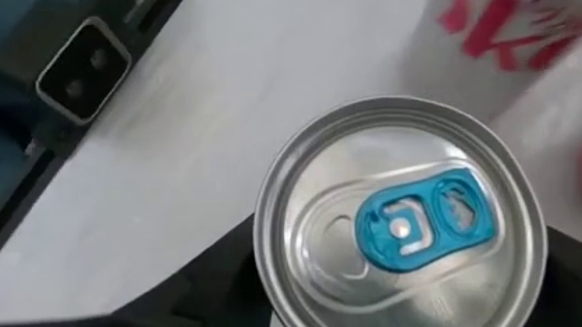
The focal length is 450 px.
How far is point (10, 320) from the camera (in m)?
0.217
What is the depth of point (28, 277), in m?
0.221
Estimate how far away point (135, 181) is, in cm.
23.7
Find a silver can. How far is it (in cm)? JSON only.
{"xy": [401, 249], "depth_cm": 8.3}
